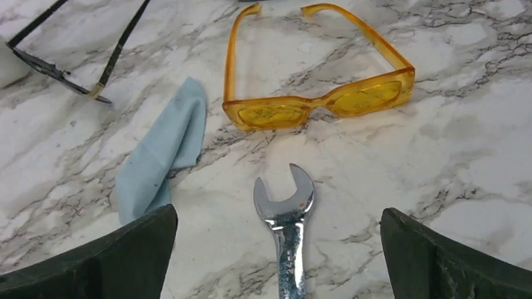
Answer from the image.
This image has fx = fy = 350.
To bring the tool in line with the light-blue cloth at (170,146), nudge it left.
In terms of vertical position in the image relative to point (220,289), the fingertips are further up.
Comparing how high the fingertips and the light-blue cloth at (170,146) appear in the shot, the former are lower.
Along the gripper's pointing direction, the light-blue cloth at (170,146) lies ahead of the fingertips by 129 millimeters.
